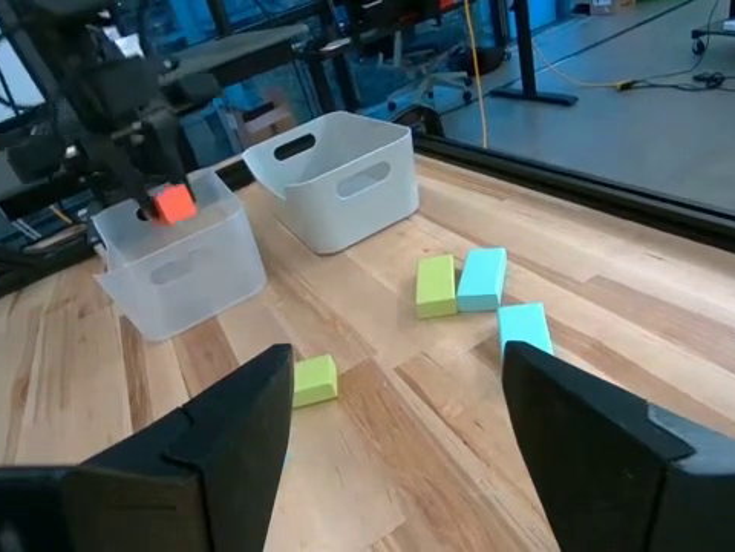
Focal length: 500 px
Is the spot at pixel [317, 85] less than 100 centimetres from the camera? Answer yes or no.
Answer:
No.
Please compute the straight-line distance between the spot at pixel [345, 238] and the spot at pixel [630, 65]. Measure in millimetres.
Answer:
approx 3557 millimetres
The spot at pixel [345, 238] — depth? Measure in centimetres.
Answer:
Estimated at 48.9 centimetres.
